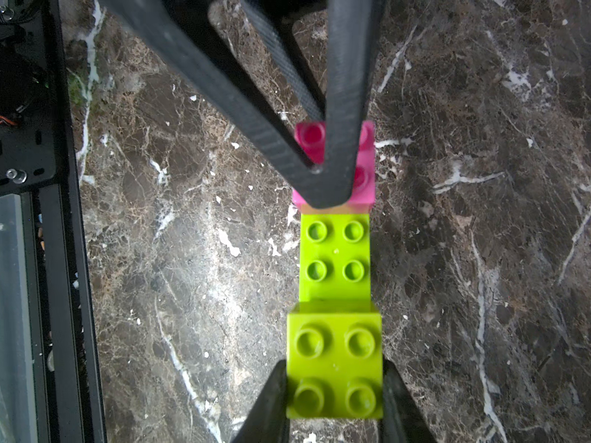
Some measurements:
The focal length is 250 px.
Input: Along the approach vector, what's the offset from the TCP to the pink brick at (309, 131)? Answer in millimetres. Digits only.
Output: 38
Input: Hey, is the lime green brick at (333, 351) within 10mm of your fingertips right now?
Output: No
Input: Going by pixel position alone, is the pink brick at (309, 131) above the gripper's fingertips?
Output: Yes
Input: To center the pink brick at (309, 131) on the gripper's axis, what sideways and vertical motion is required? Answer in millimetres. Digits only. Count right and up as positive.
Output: (-10, 76)
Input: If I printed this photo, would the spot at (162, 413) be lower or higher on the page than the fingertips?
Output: Lower
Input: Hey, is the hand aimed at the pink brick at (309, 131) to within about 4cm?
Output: No
